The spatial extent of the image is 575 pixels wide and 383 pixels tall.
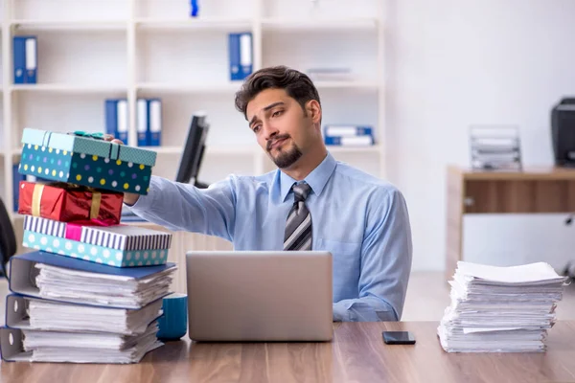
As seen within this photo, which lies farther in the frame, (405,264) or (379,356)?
(405,264)

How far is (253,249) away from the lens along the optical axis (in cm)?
244

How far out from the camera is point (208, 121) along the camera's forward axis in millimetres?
5957

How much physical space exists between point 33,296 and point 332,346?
2.02 ft

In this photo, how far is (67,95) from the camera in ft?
19.4

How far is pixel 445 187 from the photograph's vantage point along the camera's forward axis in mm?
6047

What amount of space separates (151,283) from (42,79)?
453 centimetres

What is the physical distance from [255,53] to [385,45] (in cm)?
96

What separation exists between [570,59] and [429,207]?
4.71 feet

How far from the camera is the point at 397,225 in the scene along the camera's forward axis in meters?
2.32

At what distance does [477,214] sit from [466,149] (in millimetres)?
682

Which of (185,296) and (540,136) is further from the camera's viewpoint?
(540,136)

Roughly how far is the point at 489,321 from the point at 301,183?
0.82 meters

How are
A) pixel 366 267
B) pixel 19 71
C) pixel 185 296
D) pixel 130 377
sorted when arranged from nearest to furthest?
pixel 130 377
pixel 185 296
pixel 366 267
pixel 19 71

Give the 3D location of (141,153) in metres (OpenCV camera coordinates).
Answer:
(-0.30, -0.08, 1.72)

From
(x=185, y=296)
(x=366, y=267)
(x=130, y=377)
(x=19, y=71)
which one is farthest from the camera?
(x=19, y=71)

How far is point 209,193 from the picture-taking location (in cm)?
247

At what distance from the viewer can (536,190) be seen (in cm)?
550

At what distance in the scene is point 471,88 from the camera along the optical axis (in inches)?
235

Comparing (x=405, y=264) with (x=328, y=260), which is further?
(x=405, y=264)

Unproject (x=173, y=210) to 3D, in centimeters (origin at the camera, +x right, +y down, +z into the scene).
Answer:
(-31, 5, 231)

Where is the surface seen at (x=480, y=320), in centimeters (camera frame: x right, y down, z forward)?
(40, 27, 175)

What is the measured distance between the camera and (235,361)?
1.68m
